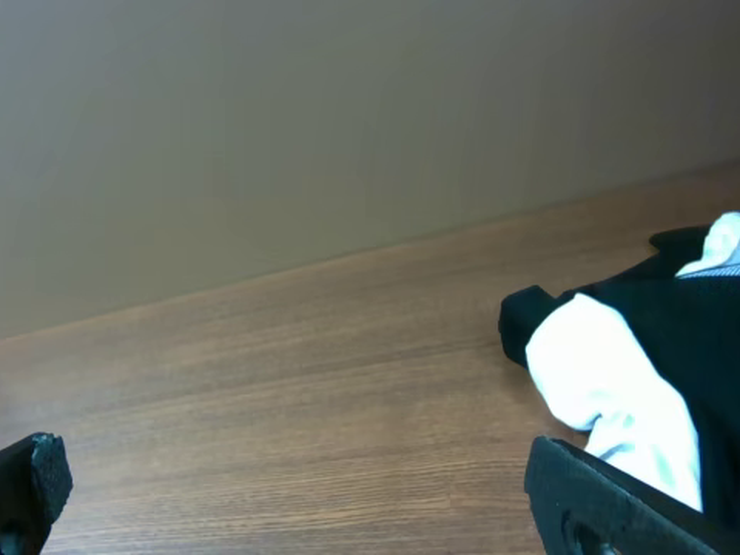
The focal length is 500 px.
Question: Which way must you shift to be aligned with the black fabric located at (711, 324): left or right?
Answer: Right.

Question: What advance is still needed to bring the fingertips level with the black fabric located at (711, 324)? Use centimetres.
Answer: 20.6 cm.

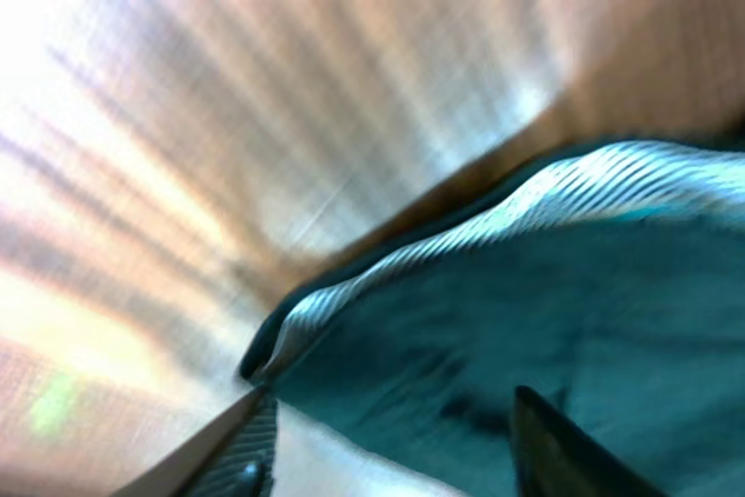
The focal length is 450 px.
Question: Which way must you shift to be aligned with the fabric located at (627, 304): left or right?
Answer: Right.

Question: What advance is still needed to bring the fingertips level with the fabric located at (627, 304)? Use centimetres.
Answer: 3.4 cm.

